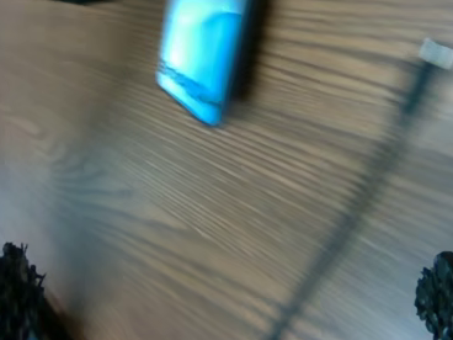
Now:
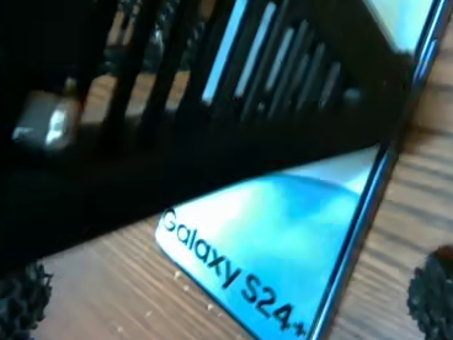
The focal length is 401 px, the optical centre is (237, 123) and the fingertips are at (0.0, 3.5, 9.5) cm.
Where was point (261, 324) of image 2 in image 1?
[199, 108]
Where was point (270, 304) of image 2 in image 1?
[203, 95]
